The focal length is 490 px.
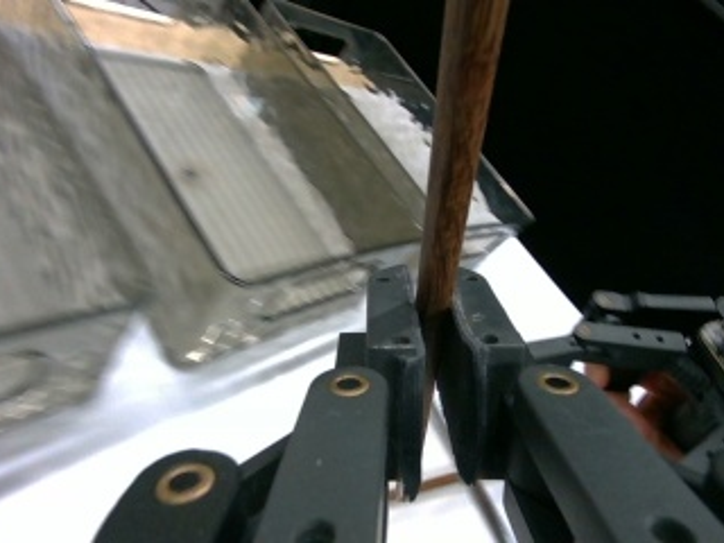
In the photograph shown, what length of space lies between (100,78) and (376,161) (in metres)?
0.184

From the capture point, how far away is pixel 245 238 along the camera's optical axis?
0.328 m

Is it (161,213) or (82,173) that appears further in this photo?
(82,173)

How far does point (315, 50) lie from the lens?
1.643ft

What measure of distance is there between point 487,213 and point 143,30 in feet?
1.077

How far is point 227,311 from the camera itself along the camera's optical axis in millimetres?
217

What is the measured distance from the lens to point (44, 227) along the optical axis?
0.819 ft

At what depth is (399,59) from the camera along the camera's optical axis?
0.510m

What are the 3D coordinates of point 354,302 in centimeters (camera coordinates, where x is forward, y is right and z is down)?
(33.2, -0.5, 2.1)

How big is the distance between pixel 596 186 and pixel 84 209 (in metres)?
0.981

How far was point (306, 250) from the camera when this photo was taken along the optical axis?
357mm

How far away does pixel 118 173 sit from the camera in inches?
9.38

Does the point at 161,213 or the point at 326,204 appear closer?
the point at 161,213

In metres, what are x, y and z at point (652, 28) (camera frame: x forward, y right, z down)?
(0.886, 0.542, -0.454)

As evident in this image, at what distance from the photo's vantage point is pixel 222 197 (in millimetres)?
341

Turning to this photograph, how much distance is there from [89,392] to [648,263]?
1042 mm

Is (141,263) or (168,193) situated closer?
(168,193)
